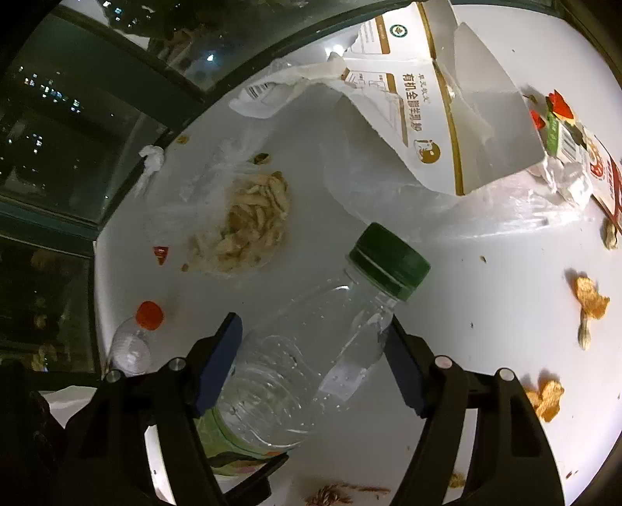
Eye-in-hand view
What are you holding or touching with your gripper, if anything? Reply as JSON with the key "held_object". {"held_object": "clear plastic bottle"}
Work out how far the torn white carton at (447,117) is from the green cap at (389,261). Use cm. around 14.4 cm
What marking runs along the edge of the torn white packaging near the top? A gold-brown stripe
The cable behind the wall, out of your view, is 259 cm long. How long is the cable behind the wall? 259 cm
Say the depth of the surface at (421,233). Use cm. around 13.7 cm
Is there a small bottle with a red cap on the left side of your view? Yes, a small clear bottle with a red cap is on the left.
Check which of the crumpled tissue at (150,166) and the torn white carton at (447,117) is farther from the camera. the crumpled tissue
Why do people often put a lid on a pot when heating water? A lid keeps heat in, so the water boils sooner.
